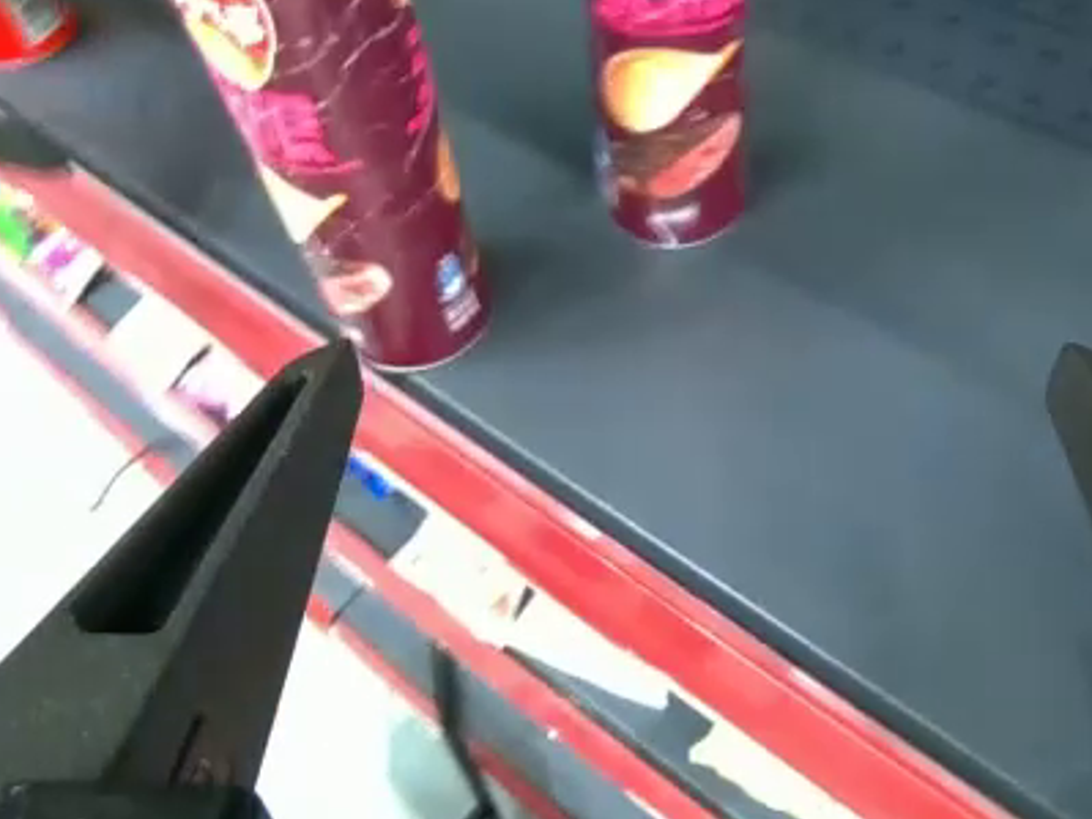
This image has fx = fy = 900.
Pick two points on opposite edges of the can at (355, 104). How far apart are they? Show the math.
Physical size ≈ 5.7 cm
Edge pixels: (255, 155), (428, 68)
Apparent size = √((428 − 255)² + (155 − 68)²) = 194 px
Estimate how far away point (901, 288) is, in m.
0.377
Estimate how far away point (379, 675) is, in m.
1.197
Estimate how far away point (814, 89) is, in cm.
45.7
